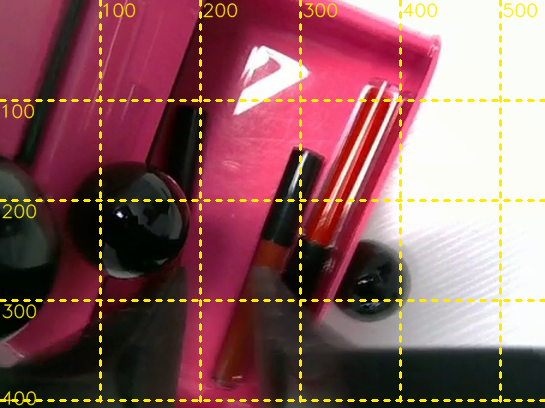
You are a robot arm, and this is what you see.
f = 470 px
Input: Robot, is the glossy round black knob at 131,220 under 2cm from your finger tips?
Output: No.
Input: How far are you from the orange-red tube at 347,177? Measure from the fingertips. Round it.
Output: 7cm.
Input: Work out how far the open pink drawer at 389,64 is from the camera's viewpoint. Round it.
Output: 17cm.
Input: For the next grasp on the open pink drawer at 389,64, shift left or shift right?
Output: Right.
